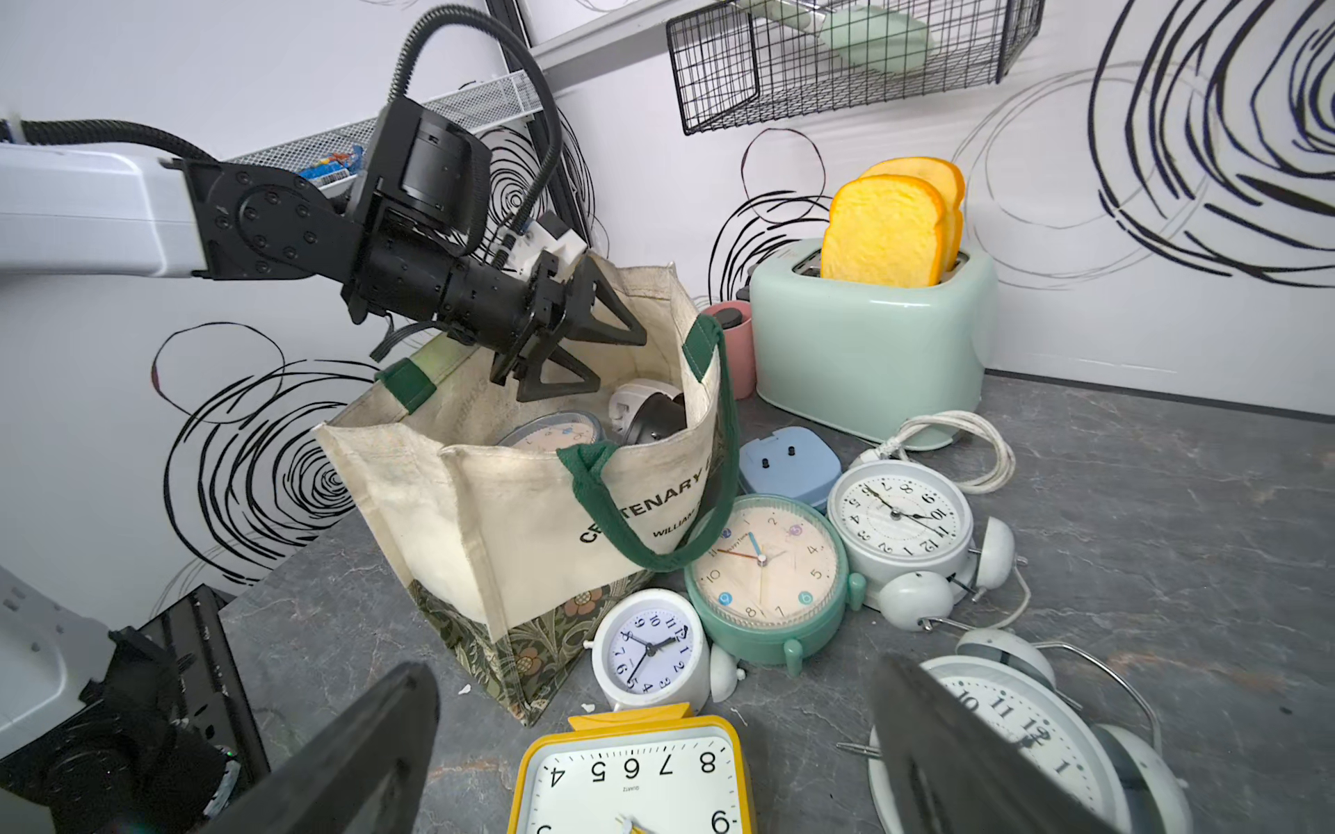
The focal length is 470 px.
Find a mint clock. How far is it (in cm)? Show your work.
Location: (772, 586)
Opposite edges: (715, 643), (827, 522)
Size in the image = √((827 − 715)² + (643 − 522)²) = 165 px
Real size ≈ 12.6 cm
Depth = focal length × real size / size in the image = 470 × 12.6 / 165 = 35.9 cm
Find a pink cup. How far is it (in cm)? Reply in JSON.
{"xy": [739, 334], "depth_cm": 55.6}
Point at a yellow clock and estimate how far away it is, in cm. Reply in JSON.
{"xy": [646, 771], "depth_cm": 29.6}
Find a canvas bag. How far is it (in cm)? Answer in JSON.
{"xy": [516, 540], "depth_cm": 30.5}
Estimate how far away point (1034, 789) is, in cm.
6.1
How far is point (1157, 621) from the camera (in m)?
0.314
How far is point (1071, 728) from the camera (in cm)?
24.5
